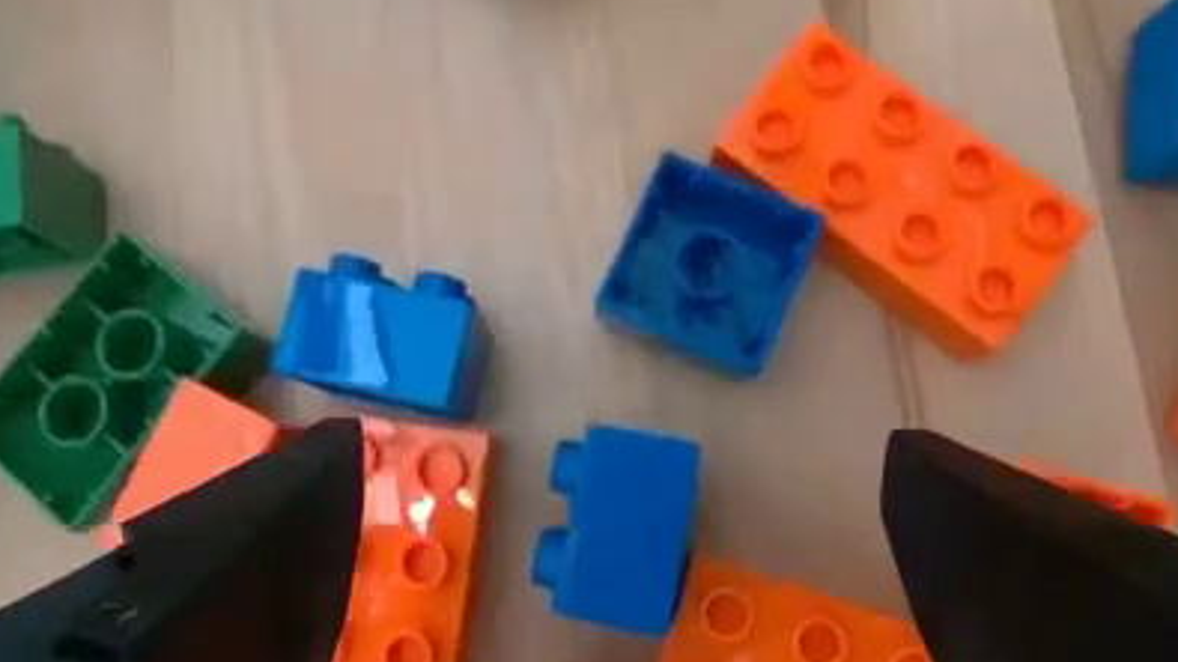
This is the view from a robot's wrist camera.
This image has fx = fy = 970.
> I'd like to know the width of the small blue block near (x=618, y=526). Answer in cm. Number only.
2.1
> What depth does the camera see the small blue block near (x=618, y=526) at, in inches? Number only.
6.4
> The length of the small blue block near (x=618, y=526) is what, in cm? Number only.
3.3
